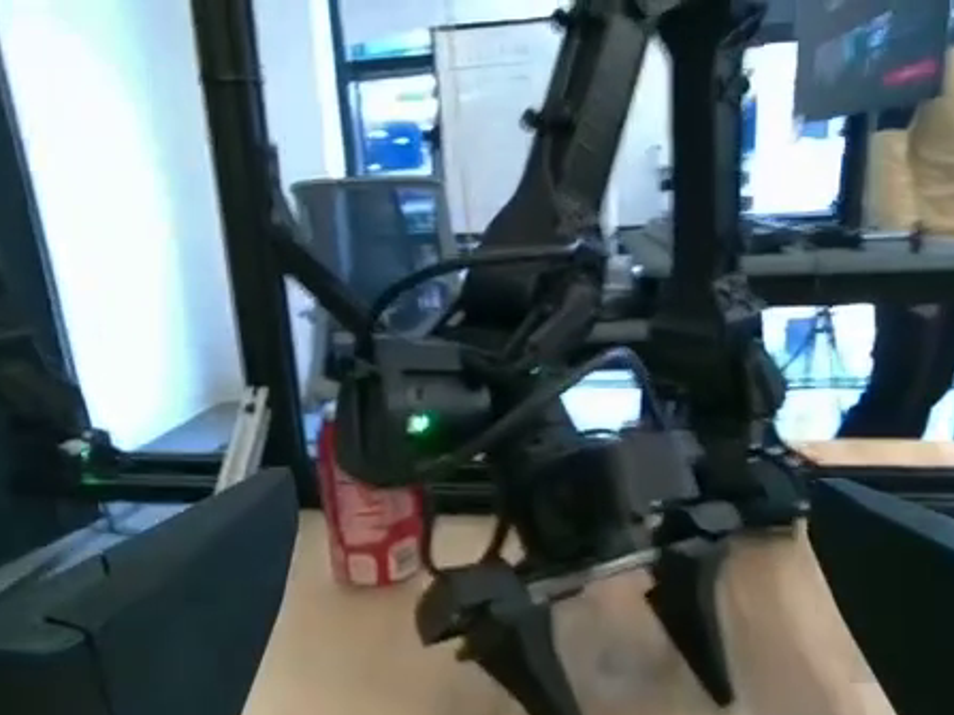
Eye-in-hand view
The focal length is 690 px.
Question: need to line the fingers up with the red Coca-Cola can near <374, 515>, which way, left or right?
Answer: Left, that's it.

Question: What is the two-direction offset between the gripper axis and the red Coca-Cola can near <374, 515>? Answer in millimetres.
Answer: To center the red Coca-Cola can near <374, 515> on the tool axis, the gripper moves 95 millimetres left and 180 millimetres down.

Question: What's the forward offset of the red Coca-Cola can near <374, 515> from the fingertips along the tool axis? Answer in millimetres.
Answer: The red Coca-Cola can near <374, 515> is 292 millimetres ahead.

